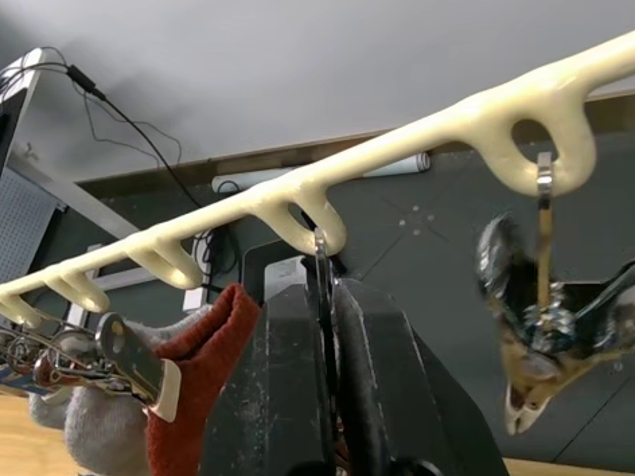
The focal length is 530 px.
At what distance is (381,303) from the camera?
8.4cm

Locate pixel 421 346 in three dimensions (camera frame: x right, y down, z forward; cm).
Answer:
(1.5, 1.5, 7.6)

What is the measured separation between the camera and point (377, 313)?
8.1 centimetres

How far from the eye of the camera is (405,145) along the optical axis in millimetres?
91

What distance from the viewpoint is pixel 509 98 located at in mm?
82

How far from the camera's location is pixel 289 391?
0.066 metres

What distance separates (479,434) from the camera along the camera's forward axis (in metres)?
0.065

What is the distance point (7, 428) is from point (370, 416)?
1.730 ft

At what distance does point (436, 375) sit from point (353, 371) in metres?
0.011

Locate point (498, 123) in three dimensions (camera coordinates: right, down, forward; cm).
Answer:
(2.8, -1.8, 8.4)

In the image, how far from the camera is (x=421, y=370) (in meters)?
0.071

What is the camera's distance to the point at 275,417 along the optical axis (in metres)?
0.062

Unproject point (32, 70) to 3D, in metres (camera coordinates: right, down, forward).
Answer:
(-0.552, -0.326, 0.974)

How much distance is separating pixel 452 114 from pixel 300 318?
1.60 inches

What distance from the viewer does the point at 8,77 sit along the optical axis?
1022 mm

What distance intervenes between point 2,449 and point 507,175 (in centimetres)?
53.4

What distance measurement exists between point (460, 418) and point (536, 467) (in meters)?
0.261

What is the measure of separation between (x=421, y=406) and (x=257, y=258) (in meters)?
1.143
